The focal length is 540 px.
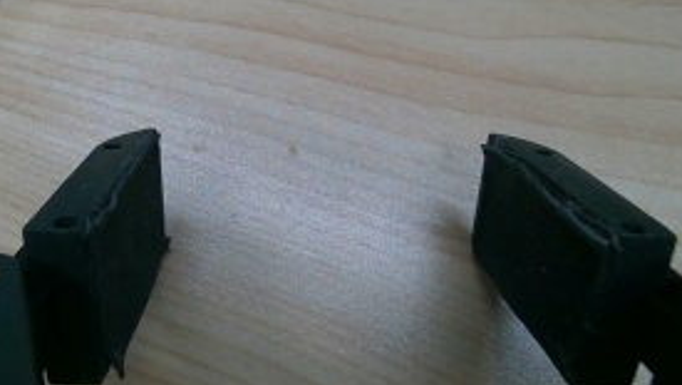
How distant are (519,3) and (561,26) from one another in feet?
0.039

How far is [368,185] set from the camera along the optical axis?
11.6cm

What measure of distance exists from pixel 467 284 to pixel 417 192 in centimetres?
2.1

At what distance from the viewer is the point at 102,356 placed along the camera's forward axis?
0.067 metres

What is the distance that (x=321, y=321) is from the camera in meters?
0.103

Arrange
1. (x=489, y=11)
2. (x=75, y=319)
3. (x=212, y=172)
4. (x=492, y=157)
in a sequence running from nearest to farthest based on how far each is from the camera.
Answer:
(x=75, y=319) → (x=492, y=157) → (x=212, y=172) → (x=489, y=11)

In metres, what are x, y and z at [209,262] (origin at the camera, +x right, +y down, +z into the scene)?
(-0.026, 0.014, 0.105)

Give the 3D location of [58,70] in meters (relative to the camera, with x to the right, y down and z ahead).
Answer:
(-0.066, -0.028, 0.118)

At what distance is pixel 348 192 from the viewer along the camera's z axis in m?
0.114

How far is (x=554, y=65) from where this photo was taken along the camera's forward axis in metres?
0.135

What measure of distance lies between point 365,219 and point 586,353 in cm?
4.8

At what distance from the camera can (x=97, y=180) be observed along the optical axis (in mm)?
71

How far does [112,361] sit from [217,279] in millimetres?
36

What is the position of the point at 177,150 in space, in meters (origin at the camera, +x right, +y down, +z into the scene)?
(-0.036, -0.009, 0.114)

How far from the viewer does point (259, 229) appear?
4.28 inches

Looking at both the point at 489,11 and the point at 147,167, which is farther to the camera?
the point at 489,11

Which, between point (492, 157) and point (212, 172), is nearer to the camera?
point (492, 157)

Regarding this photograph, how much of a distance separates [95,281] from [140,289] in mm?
16

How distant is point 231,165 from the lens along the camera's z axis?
0.114 metres

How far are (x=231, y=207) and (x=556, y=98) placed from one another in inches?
3.12

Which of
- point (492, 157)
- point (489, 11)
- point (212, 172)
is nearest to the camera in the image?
point (492, 157)

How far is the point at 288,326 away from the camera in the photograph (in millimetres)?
102
